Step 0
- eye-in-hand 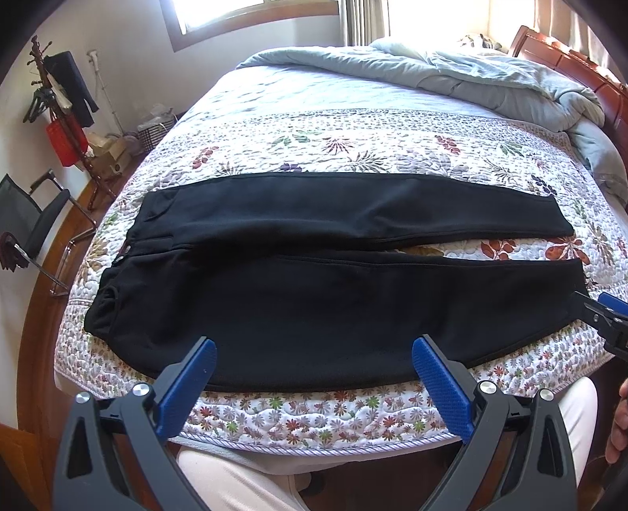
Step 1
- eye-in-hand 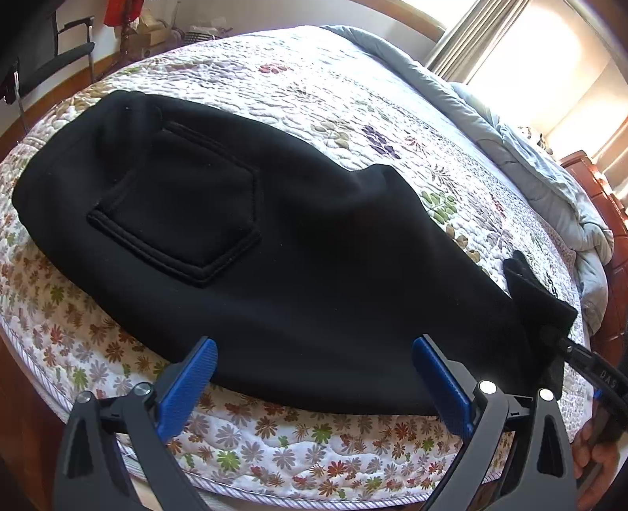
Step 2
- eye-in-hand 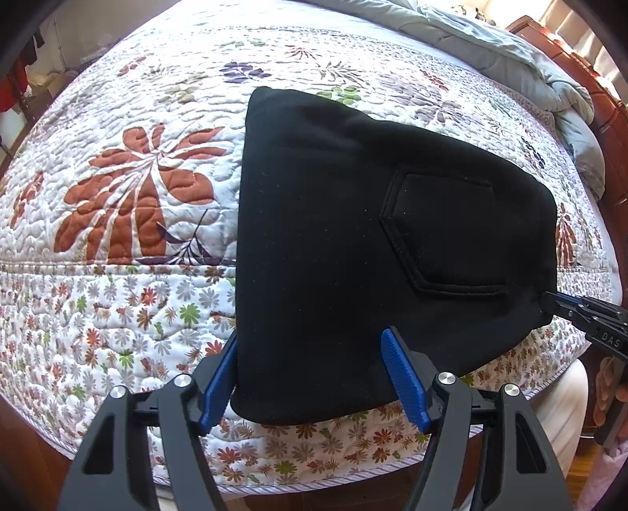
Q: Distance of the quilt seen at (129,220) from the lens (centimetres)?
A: 14.6
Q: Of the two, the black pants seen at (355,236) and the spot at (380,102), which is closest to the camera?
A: black pants seen at (355,236)
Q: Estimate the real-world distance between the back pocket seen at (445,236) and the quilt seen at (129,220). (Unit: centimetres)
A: 23.1
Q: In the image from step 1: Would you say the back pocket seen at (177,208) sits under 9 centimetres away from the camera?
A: no
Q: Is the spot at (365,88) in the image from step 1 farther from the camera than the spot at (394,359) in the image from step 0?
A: yes
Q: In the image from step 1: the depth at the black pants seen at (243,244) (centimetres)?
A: 15.0
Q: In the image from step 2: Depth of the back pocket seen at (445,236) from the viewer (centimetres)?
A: 14.6
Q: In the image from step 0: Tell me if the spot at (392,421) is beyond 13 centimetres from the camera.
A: yes
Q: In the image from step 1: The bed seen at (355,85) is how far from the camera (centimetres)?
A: 53.6
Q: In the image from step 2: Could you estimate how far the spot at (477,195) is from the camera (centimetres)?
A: 15.7
